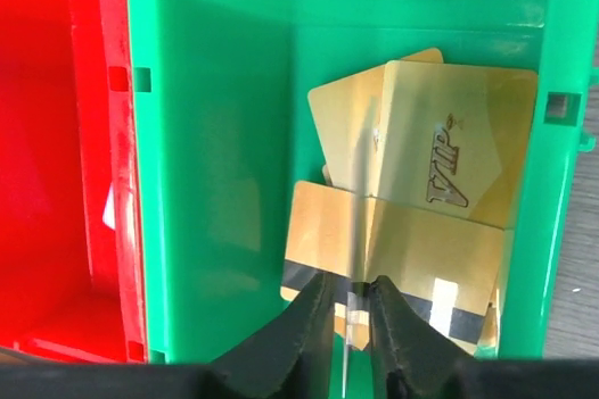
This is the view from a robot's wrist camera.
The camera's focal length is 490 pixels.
Q: How much left-right adjustment before the fingers are lined up with the red bin at pixel (7,74)? Answer in a sentence.
A: The off-center distance of the red bin at pixel (7,74) from the gripper centerline is 149 mm left.
Q: Is the green bin at pixel (262,21) less than 40 mm away from the gripper tips or not?
A: No
